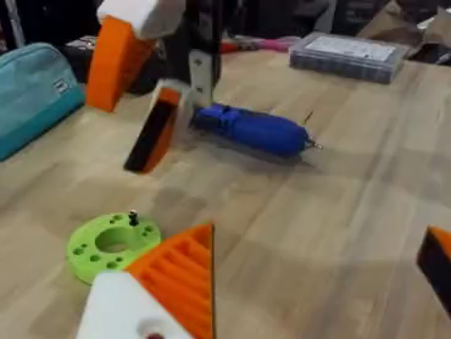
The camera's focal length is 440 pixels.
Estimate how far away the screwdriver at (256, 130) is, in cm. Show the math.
True span ~ 4.3 cm
Edges: (252, 147), (261, 114)
Span in pixels = sqrt((261 - 252)**2 + (147 - 114)**2) = 34 px
Depth = focal length * true span / span in pixels = 440 * 4.3 / 34 = 55.6 cm
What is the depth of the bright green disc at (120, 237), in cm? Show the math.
True span ~ 8.6 cm
Edges: (70, 263), (152, 222)
Span in pixels = sqrt((152 - 70)**2 + (263 - 222)**2) = 92 px
Depth = focal length * true span / span in pixels = 440 * 8.6 / 92 = 41.1 cm
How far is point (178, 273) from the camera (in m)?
0.17
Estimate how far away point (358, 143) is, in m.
0.61
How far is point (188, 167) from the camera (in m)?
0.56
